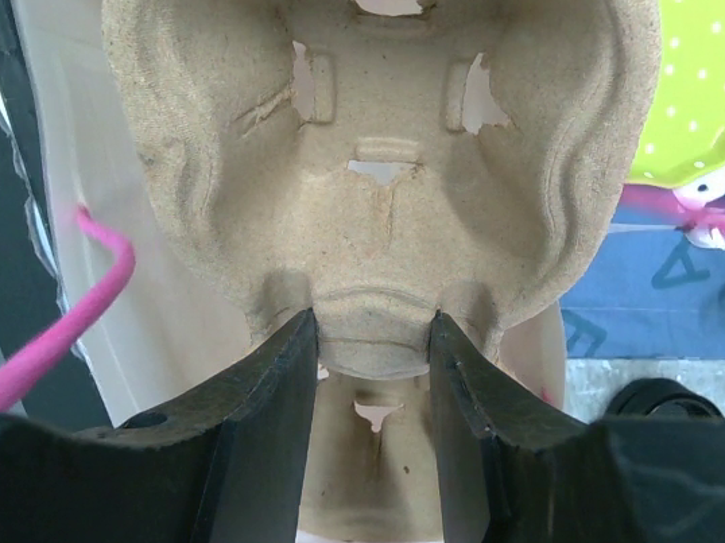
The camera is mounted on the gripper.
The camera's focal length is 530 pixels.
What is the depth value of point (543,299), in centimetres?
12.9 centimetres

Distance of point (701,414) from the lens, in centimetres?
45.5 centimetres

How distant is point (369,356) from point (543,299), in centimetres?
5.0 centimetres

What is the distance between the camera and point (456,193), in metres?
0.145 metres

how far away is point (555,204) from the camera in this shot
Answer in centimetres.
11.4 centimetres

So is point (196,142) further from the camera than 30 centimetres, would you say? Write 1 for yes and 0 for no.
0

